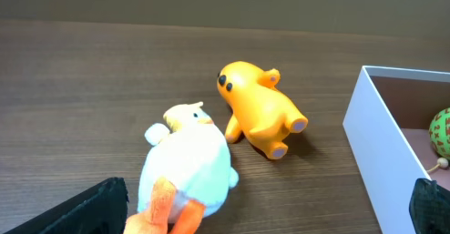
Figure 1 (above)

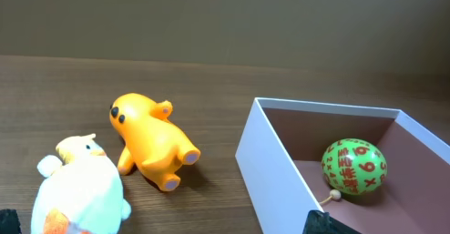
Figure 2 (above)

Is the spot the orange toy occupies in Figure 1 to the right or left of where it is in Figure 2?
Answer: right
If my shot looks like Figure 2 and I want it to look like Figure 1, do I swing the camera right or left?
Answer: left
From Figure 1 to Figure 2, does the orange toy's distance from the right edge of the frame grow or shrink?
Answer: grow
